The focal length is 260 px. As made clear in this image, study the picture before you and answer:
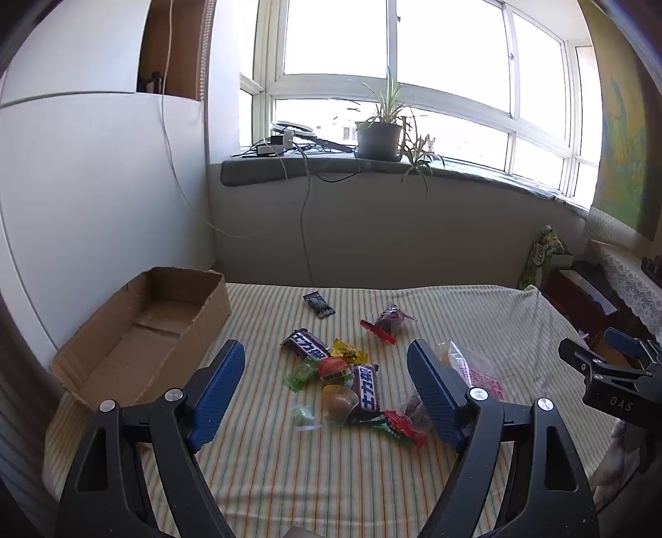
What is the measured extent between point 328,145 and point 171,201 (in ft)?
2.328

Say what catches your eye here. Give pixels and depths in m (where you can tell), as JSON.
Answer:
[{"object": "striped cloth", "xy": [331, 476], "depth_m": 0.174}, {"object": "empty cardboard box", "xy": [141, 335], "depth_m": 0.303}, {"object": "bread bag", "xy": [476, 368]}]

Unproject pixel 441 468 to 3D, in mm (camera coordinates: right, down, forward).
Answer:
(110, 184, 171)

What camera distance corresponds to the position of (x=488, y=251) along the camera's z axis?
2.582 ft

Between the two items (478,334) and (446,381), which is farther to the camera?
(478,334)

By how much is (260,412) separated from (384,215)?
633 mm

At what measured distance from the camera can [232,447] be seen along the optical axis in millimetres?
192

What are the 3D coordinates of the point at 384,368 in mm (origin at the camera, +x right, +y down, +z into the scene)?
(72, 115, 295)

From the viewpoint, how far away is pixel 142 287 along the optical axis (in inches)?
13.80

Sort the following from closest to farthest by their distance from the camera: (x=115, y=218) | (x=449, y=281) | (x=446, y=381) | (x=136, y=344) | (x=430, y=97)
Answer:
1. (x=446, y=381)
2. (x=136, y=344)
3. (x=115, y=218)
4. (x=449, y=281)
5. (x=430, y=97)

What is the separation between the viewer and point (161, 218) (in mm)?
472

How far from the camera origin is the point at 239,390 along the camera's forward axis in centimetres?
25.6

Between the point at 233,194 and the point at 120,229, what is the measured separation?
40.3cm

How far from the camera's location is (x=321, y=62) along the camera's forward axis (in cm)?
106.7

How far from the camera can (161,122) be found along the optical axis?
15.68 inches

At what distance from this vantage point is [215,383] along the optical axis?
3.11 inches

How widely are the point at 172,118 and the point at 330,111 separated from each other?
1.049 meters

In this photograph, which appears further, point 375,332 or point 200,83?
point 200,83
